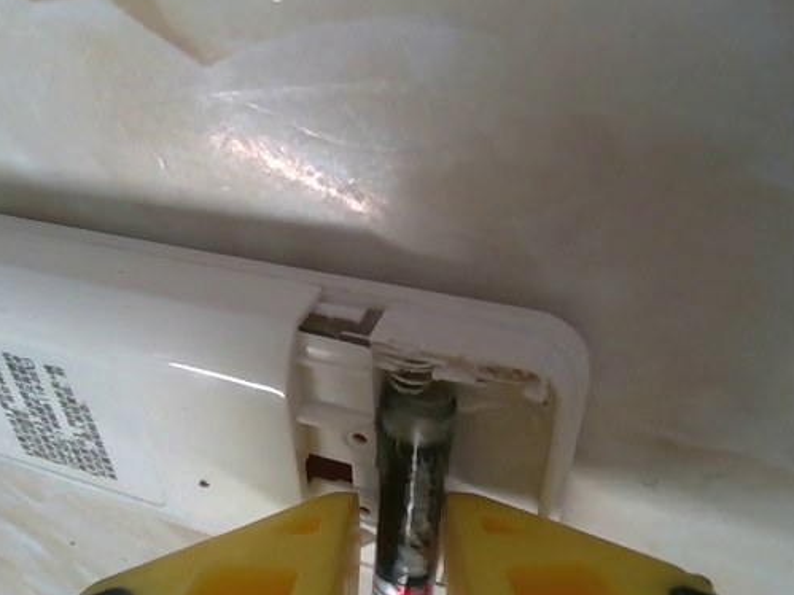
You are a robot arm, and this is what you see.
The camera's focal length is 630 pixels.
Input: Relative to the battery, is the remote up or down in the image?
Output: up
Input: Answer right or left: which side of the remote is the gripper on in the image?
Output: right
Input: left or right: which way does the battery go to reach the remote?
Output: left
